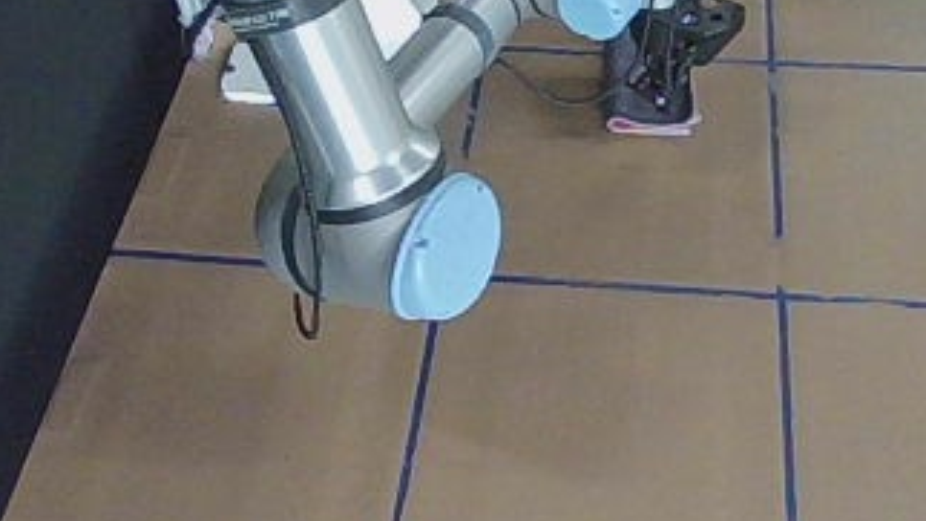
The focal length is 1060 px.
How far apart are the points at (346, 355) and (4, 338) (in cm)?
41.1
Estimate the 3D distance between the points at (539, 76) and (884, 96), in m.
0.47
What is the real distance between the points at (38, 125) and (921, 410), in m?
1.07
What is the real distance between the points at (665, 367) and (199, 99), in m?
0.73
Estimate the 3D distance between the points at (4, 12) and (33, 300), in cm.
34.3
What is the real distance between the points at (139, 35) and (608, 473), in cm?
96.0
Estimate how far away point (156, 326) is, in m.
1.21
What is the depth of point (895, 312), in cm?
122.5
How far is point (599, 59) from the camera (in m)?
1.46
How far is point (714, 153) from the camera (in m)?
1.36
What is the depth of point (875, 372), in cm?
117.7
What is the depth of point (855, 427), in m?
1.14
